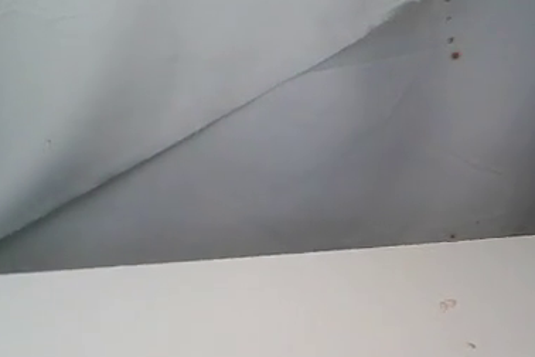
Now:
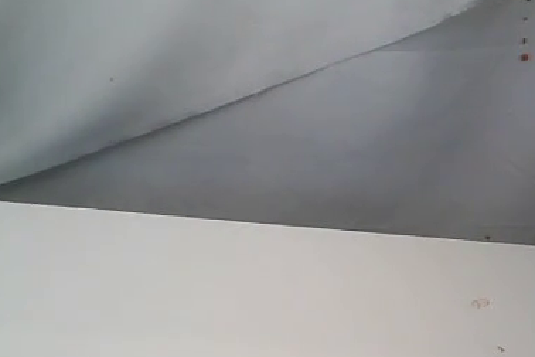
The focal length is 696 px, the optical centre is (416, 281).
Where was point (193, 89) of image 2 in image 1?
[134, 137]
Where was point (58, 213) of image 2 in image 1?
[15, 281]
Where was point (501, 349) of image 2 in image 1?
[472, 343]
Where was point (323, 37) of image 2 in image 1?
[255, 66]
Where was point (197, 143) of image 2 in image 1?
[147, 190]
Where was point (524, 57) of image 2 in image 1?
[455, 55]
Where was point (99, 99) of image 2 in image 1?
[42, 162]
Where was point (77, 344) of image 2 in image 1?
out of view
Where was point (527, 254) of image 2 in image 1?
[487, 246]
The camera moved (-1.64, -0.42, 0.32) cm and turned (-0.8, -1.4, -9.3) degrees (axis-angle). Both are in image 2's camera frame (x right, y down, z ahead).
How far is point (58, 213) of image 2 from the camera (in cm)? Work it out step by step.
Same point in image 1: (15, 281)
Lens distortion: small
With the camera's turn undone = (15, 281) rotated by (0.8, 1.4, 9.3) degrees = (43, 209)
Shift in x = 43 - 58 = -15 px
Pixels from centre = 43 - 416 = -373 px
Depth = (focal length · move right - pixels from centre · move ahead) / shift = (696 · (-1.64) - (-373) · 0.32) / (-15) = (-1141.44 - (-119.36)) / (-15) = -1022.08 / (-15) = 68.1 cm
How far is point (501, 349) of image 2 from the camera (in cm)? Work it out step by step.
Same point in image 1: (472, 343)
Lens distortion: small
With the camera's turn undone = (472, 343) rotated by (0.8, 1.4, 9.3) degrees = (479, 343)
Shift in x = 479 - 501 = -22 px
Pixels from centre = 479 - 416 = 63 px
Depth = (focal length · move right - pixels from centre · move ahead) / shift = (696 · (-1.64) - 63 · 0.32) / (-22) = (-1141.44 - 20.16) / (-22) = -1161.6 / (-22) = 52.8 cm
